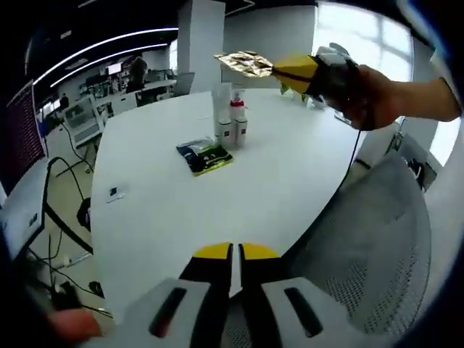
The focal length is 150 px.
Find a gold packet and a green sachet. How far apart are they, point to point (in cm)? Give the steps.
Gold packet: pixel (245, 63), depth ≈ 12.0 cm
Green sachet: pixel (205, 154), depth ≈ 41.1 cm
Difference in the image plane ≈ 10.4 cm
Depth difference = 41.1 − 12.0 = 29.1 cm
Distance = √(difference in the image plane² + depth difference²) = √(10.4² + 29.1²) = 30.9 cm
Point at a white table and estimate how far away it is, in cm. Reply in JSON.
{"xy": [275, 181], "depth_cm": 35.1}
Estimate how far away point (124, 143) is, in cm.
46.7
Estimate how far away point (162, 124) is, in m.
0.590
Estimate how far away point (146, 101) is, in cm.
218.1
